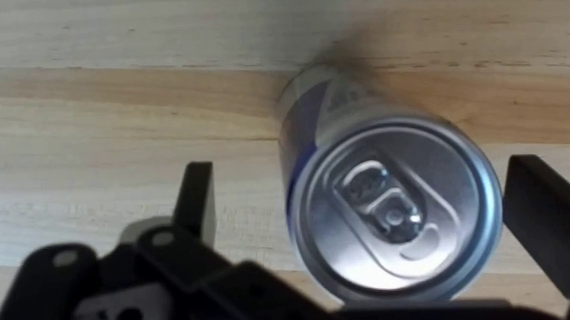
farther from lens, the spot at pixel <223, 128> or the spot at pixel <265, 288> = The spot at pixel <223, 128>.
sensor-to-spot at pixel <98, 90> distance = 0.26 m.
farther object (the spot at pixel <319, 161> | the spot at pixel <75, 237>) = The spot at pixel <75, 237>.
distance from the spot at pixel <98, 90> to the spot at pixel <319, 161> = 0.16 m.
the spot at pixel <171, 49> range from camera = 0.26 m.
